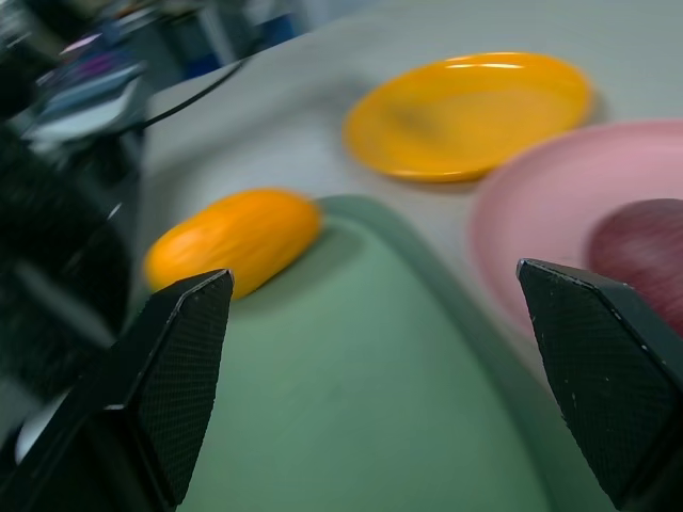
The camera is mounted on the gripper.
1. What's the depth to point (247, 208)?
~25.2 centimeters
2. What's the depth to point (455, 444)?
~17.6 centimeters
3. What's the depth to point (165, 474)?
~6.3 centimeters
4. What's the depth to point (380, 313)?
~23.5 centimeters
